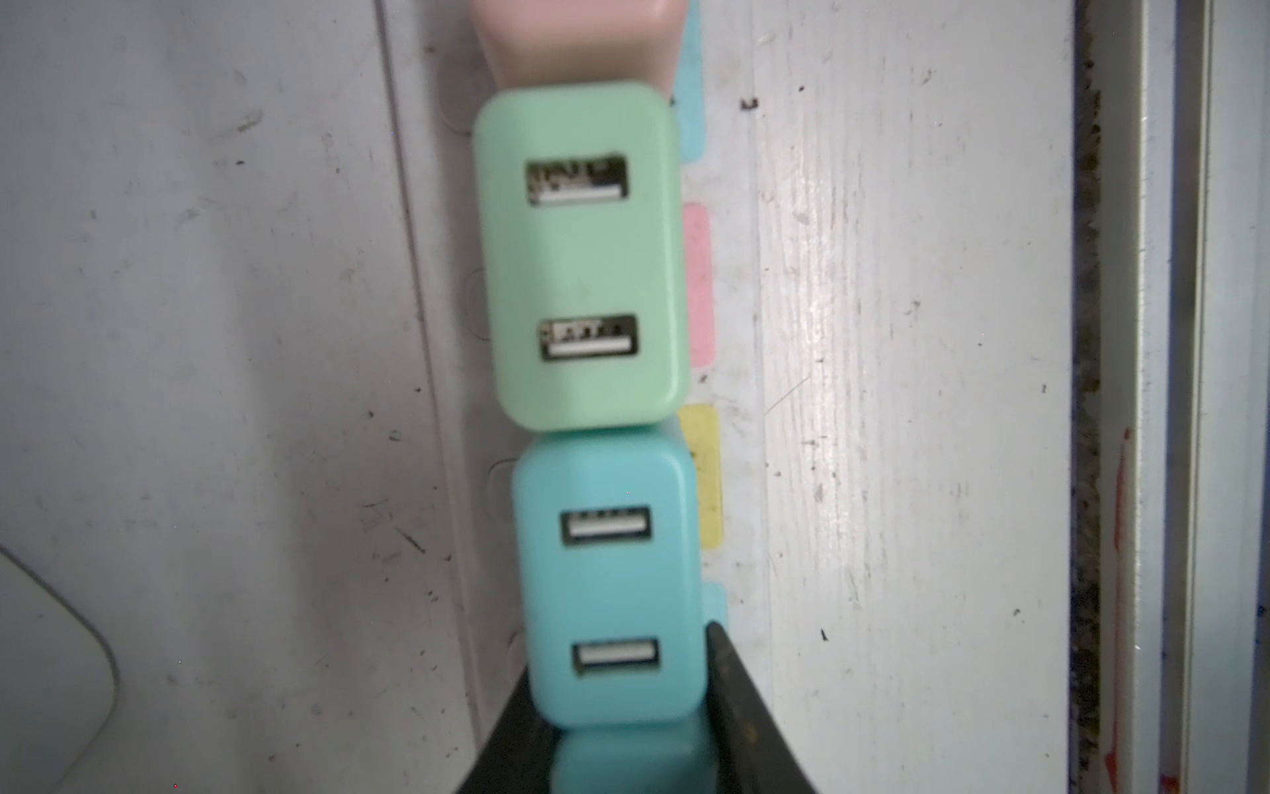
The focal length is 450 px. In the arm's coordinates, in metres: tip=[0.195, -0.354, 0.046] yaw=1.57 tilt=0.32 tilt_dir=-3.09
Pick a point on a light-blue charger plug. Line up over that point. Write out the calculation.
Light-blue charger plug: pixel (632, 766)
Spot straight below the gripper: (628, 645)
Error right in the picture: about 0.001 m
Error up in the picture: about 0.002 m
Picture right, in the arm's axes = (cos(yaw), sin(yaw)) = (cos(1.57), sin(1.57)) = (0.001, 1.000)
Picture up, in the arm's axes = (-sin(yaw), cos(yaw)) = (-1.000, 0.001)
Move = error right * picture right + error up * picture up = 0.001 * (0.001, 1.000) + 0.002 * (-1.000, 0.001) = (-0.002, 0.001) m
Target = tip + move = (0.195, -0.354) + (-0.002, 0.001) = (0.193, -0.353) m
Distance to move = sqrt((-0.002)^2 + 0.001^2) = 0.002 m
Lined up to begin with (within 0.02 m)? 0.002 < 0.02, so yes
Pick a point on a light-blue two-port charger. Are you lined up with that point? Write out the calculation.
Light-blue two-port charger: pixel (609, 584)
Spot straight below the gripper: (628, 645)
Error right in the picture: about -0.002 m
Error up in the picture: about 0.030 m
Picture right, in the arm's axes = (cos(yaw), sin(yaw)) = (cos(1.57), sin(1.57)) = (0.001, 1.000)
Picture up, in the arm's axes = (-sin(yaw), cos(yaw)) = (-1.000, 0.001)
Move = error right * picture right + error up * picture up = -0.002 * (0.001, 1.000) + 0.030 * (-1.000, 0.001) = (-0.030, -0.002) m
Target = tip + move = (0.195, -0.354) + (-0.030, -0.002) = (0.165, -0.356) m
Distance to move = sqrt((-0.030)^2 + (-0.002)^2) = 0.030 m
Lined up (within 0.02 m)? 0.030 >= 0.02, so no
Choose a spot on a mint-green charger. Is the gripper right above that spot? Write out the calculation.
Mint-green charger: pixel (581, 253)
Spot straight below the gripper: (628, 645)
Error right in the picture: about -0.005 m
Error up in the picture: about 0.072 m
Picture right, in the arm's axes = (cos(yaw), sin(yaw)) = (cos(1.57), sin(1.57)) = (0.001, 1.000)
Picture up, in the arm's axes = (-sin(yaw), cos(yaw)) = (-1.000, 0.001)
Move = error right * picture right + error up * picture up = -0.005 * (0.001, 1.000) + 0.072 * (-1.000, 0.001) = (-0.072, -0.005) m
Target = tip + move = (0.195, -0.354) + (-0.072, -0.005) = (0.123, -0.359) m
Distance to move = sqrt((-0.072)^2 + (-0.005)^2) = 0.072 m
Lined up (within 0.02 m)? 0.072 >= 0.02, so no
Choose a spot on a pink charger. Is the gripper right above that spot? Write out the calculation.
Pink charger: pixel (577, 34)
Spot straight below the gripper: (628, 645)
Error right in the picture: about -0.005 m
Error up in the picture: about 0.095 m
Picture right, in the arm's axes = (cos(yaw), sin(yaw)) = (cos(1.57), sin(1.57)) = (0.001, 1.000)
Picture up, in the arm's axes = (-sin(yaw), cos(yaw)) = (-1.000, 0.001)
Move = error right * picture right + error up * picture up = -0.005 * (0.001, 1.000) + 0.095 * (-1.000, 0.001) = (-0.095, -0.005) m
Target = tip + move = (0.195, -0.354) + (-0.095, -0.005) = (0.100, -0.359) m
Distance to move = sqrt((-0.095)^2 + (-0.005)^2) = 0.095 m
Lined up (within 0.02 m)? 0.095 >= 0.02, so no
